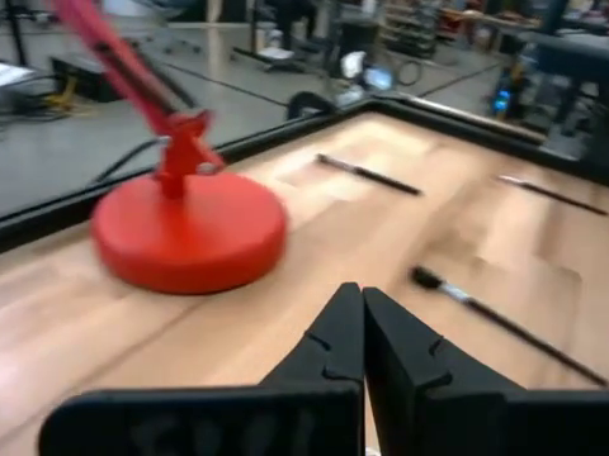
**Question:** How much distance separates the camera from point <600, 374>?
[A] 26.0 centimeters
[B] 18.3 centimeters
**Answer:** A

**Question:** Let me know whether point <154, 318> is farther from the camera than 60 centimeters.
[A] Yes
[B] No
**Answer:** B

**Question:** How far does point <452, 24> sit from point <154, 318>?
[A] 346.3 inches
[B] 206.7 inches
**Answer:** B

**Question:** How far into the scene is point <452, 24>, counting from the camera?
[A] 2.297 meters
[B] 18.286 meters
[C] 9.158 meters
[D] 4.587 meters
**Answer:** D

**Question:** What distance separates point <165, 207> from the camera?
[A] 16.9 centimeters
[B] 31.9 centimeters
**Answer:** B

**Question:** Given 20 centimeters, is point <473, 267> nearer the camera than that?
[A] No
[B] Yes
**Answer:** A

